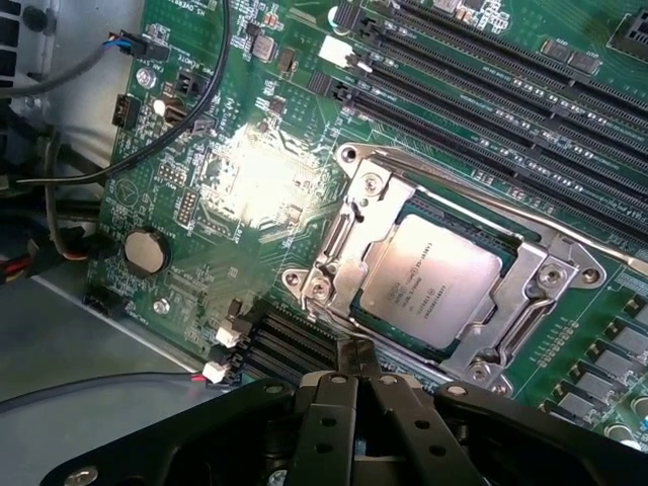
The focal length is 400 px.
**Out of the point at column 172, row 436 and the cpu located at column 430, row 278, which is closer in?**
The point at column 172, row 436 is closer.

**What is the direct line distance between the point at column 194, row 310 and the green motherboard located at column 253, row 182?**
My estimate is 6.9 cm.

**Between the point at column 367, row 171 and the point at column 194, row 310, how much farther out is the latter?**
That's about 4.4 cm.

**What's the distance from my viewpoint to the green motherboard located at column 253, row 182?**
It's roughly 16.0 cm from the lens.

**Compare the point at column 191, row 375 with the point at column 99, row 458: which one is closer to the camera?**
I'd say the point at column 99, row 458.

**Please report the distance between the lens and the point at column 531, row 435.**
Approximately 8.4 cm.

